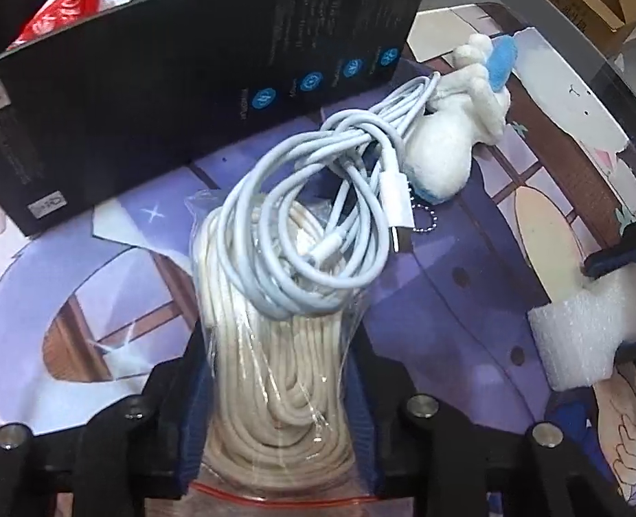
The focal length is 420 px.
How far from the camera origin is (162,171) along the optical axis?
14.4cm

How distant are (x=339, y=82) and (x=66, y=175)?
11.2cm

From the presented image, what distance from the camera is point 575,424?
146 mm

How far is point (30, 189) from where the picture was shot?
0.107 metres

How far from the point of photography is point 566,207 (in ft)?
0.620

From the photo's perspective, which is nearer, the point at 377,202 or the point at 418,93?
the point at 377,202

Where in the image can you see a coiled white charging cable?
[323, 180]

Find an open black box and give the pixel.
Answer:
(180,55)

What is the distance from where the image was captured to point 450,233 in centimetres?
16.6

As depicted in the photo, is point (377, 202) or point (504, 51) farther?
point (504, 51)

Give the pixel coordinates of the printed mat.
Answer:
[22, 310]

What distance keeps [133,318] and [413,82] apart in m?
0.134

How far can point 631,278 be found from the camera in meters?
0.134

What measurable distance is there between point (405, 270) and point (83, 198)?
0.119m

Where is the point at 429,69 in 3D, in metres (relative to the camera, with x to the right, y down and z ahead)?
(0.061, -0.098, 0.202)

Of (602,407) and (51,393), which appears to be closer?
(51,393)

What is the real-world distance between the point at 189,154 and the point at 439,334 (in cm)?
11.3

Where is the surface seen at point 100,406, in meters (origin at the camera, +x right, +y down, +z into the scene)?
(-0.067, 0.049, 0.115)

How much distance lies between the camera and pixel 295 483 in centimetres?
9.7

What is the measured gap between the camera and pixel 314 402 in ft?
0.327
